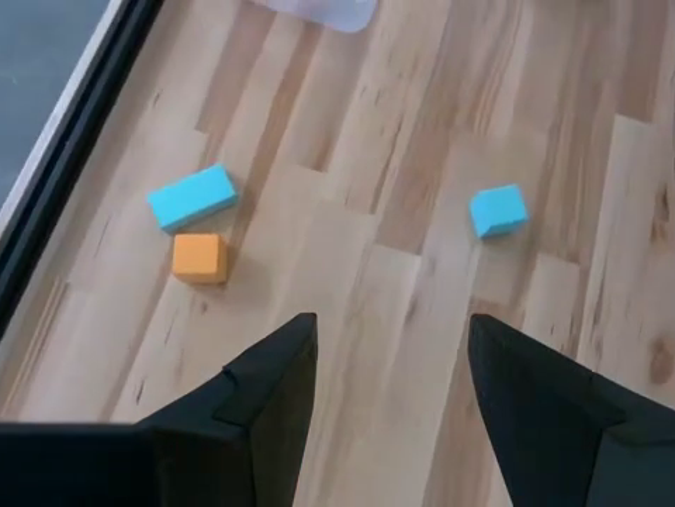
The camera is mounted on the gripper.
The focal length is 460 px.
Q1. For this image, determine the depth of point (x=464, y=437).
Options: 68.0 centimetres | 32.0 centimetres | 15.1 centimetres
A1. 32.0 centimetres

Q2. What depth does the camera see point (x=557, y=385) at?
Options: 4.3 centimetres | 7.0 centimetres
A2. 7.0 centimetres

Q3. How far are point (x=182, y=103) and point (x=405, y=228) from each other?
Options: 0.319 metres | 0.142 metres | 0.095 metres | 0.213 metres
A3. 0.213 metres

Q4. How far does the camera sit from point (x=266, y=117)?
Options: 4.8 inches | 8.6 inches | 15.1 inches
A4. 15.1 inches

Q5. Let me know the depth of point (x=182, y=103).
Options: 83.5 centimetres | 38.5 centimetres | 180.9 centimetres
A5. 38.5 centimetres

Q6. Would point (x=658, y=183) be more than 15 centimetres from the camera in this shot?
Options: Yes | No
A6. Yes

